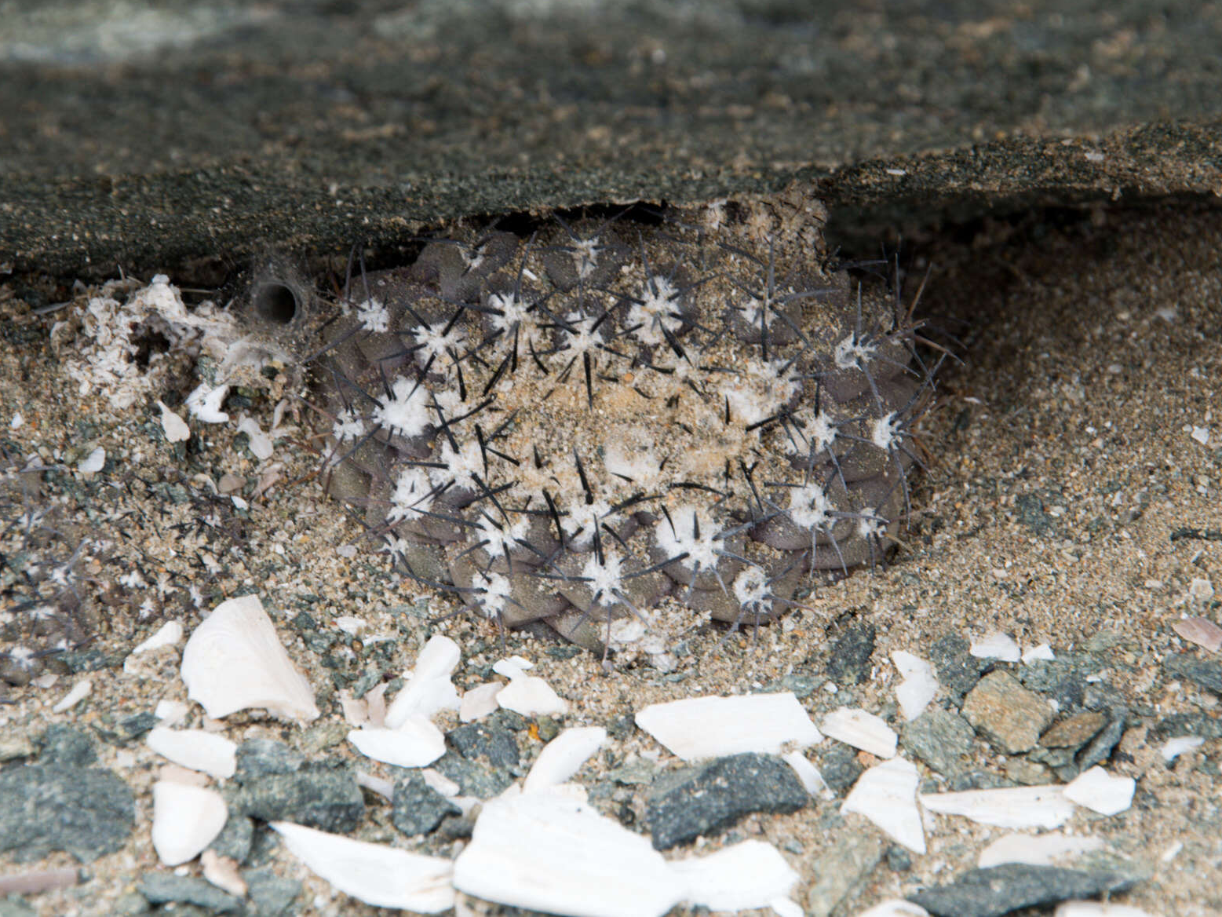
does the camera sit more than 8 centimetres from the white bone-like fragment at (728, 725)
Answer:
yes
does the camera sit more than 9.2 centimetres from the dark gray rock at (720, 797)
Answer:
yes
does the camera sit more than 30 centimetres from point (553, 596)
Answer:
no
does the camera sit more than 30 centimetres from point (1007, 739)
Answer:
no
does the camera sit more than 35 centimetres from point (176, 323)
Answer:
no
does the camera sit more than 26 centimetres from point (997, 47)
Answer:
no
